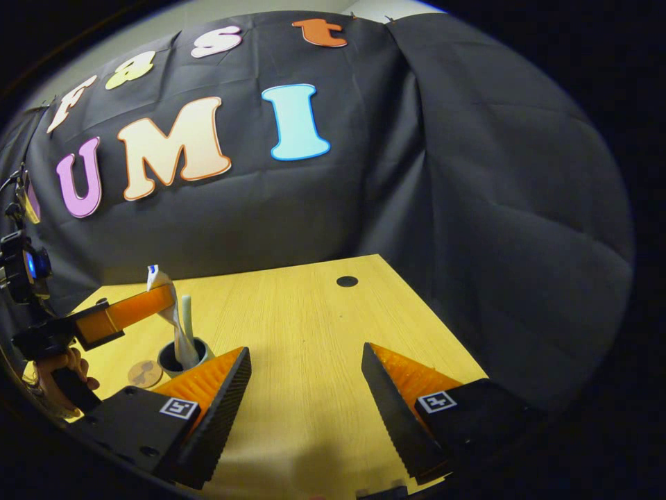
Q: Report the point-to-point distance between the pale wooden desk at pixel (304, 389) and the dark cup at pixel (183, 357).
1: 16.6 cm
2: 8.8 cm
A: 1
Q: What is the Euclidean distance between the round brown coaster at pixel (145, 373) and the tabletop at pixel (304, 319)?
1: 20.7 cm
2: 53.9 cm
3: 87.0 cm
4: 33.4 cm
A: 4
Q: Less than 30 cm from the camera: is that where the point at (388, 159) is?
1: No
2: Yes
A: 1
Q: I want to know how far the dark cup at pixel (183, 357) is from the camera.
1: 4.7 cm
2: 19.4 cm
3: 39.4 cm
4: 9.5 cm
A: 2
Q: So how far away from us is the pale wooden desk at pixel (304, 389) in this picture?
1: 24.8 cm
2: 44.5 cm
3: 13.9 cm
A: 1
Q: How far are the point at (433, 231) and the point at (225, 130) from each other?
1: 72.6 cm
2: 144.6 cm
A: 1
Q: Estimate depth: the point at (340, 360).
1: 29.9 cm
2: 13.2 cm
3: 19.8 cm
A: 1
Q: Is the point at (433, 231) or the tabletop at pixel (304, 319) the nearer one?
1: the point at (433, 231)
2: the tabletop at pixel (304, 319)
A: 2
